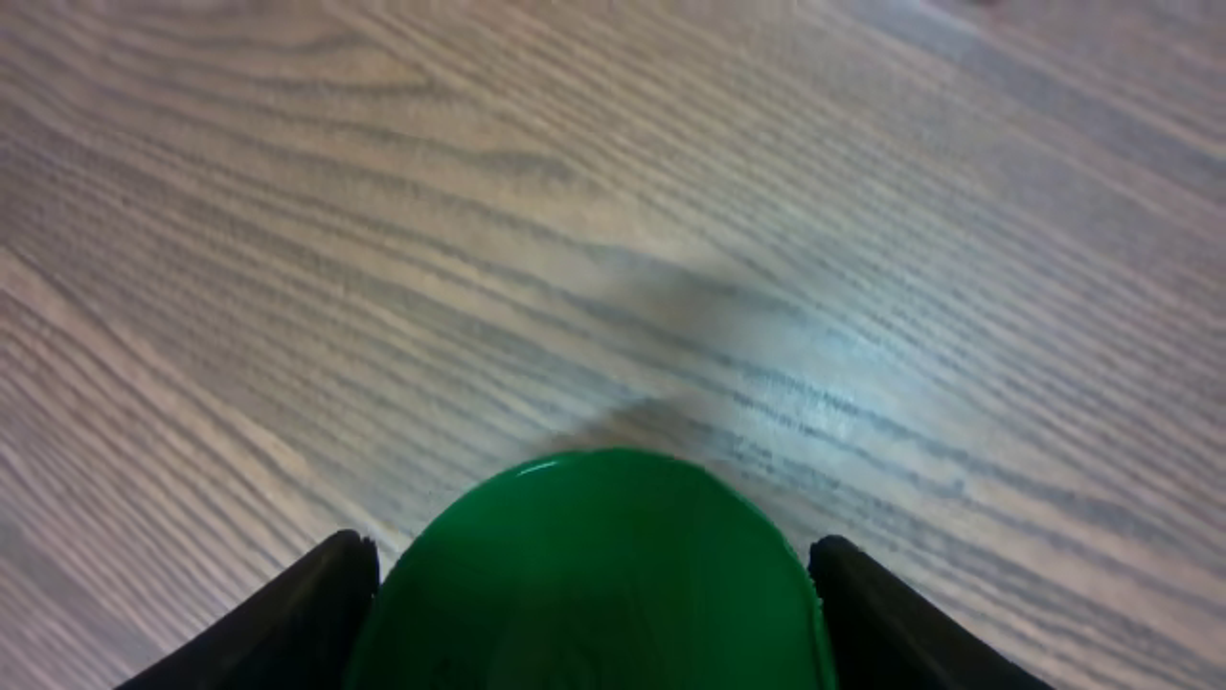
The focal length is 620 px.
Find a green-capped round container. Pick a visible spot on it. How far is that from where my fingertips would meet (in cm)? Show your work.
Where the fingertips would meet: at (606, 570), depth: about 9.5 cm
Green-capped round container: at (602, 575), depth: about 8.5 cm
Ahead = object depth - fingertip depth = 8.5 - 9.5 = -1.0 cm
Right of the fingertips: about 0.0 cm
Down from the fingertips: about -0.3 cm
Distance = sqrt(ahead^2 + right^2 + down^2) = sqrt((-1.0)^2 + 0.0^2 + (-0.3)^2) = 1.0 cm
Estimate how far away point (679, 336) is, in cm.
17.8
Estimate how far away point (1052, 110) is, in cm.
17.1
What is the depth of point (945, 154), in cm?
17.4
